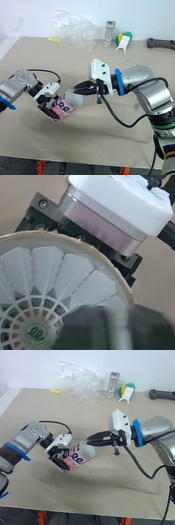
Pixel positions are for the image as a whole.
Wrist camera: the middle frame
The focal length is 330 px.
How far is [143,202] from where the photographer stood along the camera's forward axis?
13.5 cm

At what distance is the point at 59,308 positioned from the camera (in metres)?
0.121

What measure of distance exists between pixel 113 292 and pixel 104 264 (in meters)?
0.011

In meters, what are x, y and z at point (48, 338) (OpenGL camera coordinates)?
(-0.015, -0.029, -0.121)

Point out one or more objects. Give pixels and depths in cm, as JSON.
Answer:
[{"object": "white shuttlecock", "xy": [34, 332], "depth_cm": 12.1}]

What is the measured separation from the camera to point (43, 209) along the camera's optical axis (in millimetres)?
198

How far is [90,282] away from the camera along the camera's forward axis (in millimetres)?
120

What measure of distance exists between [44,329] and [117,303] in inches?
1.13

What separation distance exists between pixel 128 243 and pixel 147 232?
0.040 feet

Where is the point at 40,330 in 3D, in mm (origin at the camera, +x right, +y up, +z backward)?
(-18, -25, -121)

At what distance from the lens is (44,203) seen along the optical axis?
0.657 ft

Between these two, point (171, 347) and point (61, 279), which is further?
point (61, 279)

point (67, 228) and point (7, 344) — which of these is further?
point (67, 228)

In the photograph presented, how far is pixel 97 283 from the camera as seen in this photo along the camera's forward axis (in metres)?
0.120

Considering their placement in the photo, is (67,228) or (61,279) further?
(67,228)

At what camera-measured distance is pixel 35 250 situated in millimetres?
118

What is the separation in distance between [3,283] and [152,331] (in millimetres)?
63

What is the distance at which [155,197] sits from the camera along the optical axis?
14.1 cm
